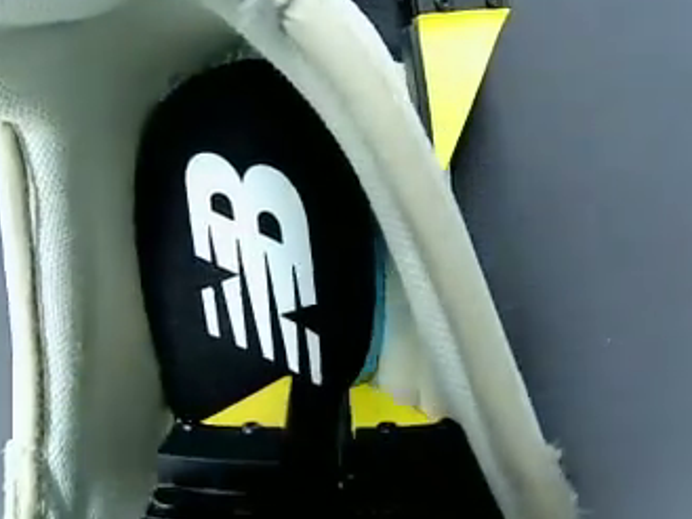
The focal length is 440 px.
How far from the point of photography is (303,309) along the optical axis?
106 millimetres

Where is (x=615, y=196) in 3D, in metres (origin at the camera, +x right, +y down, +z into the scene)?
(0.083, -0.017, 0.118)

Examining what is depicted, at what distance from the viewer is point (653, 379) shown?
0.120 meters

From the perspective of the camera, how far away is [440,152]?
92mm

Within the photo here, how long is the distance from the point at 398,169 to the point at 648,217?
104mm

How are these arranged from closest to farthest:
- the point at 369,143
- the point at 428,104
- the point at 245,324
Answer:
the point at 369,143 < the point at 428,104 < the point at 245,324

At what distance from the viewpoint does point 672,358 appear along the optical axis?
118 millimetres

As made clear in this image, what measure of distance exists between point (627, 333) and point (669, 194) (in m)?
0.046

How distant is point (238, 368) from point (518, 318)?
82 mm

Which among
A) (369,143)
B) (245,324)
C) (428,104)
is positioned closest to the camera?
(369,143)

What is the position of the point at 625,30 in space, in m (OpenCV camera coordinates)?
(0.095, -0.073, 0.111)

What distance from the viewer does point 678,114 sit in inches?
4.34

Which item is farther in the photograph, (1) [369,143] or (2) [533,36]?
(2) [533,36]

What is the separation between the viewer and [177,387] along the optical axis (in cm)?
11.2

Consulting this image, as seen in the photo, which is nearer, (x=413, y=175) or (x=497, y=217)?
(x=413, y=175)

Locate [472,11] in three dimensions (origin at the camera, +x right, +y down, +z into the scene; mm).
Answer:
(26, -49, 76)

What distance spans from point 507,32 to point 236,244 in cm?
10.3

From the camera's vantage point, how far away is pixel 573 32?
0.114 metres

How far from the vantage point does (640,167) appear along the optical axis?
0.115m

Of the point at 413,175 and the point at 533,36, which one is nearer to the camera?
the point at 413,175

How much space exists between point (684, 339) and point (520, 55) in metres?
0.110

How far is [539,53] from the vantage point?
117 mm

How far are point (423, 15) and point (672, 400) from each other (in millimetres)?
147
